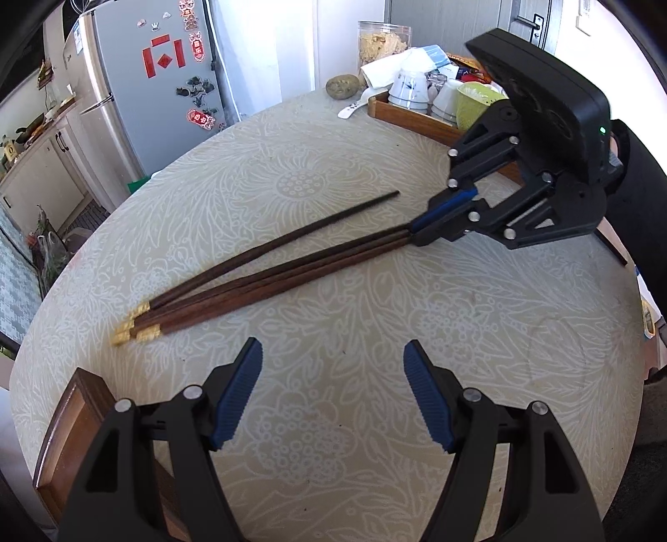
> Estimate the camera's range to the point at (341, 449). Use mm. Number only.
114
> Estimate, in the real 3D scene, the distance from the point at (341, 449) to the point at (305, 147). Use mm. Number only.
283
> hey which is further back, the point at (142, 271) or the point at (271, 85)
point at (271, 85)
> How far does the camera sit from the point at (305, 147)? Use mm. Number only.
263
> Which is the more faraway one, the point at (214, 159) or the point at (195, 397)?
point at (214, 159)
